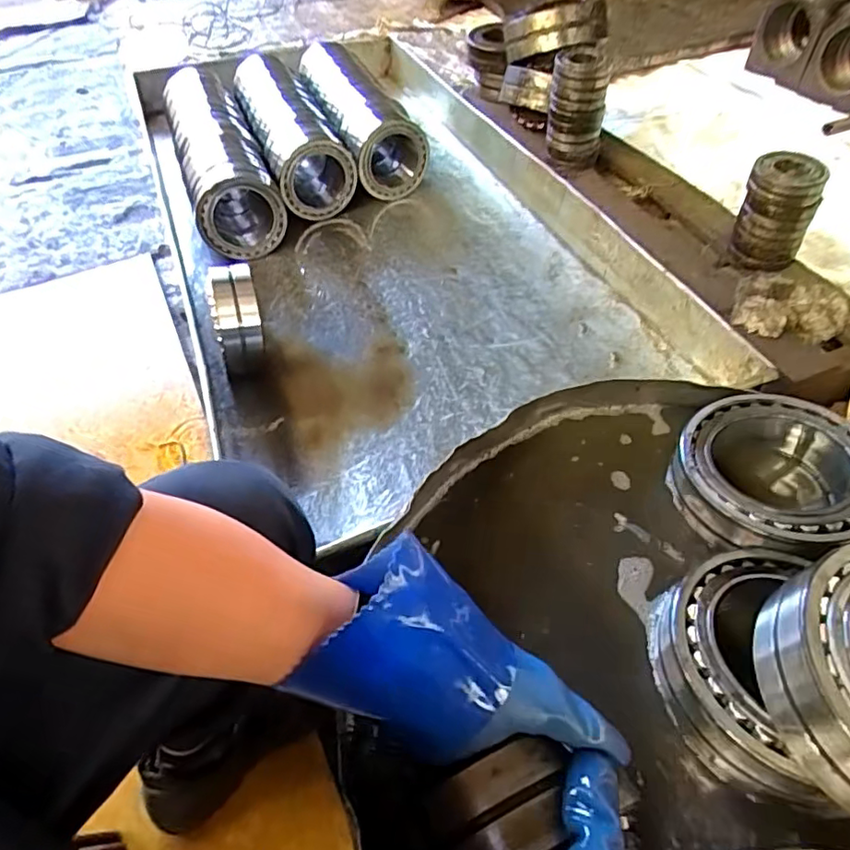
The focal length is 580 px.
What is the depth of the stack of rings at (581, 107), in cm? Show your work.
Endpoints: (585, 47), (567, 169)
Actual span: about 26.2 cm
Span in the image = sqrt((585 - 567)^2 + (169 - 47)^2) = 123 px
Distance from the camera = focal length * actual span / span in the image = 580 * 26.2 / 123 = 123.5 cm
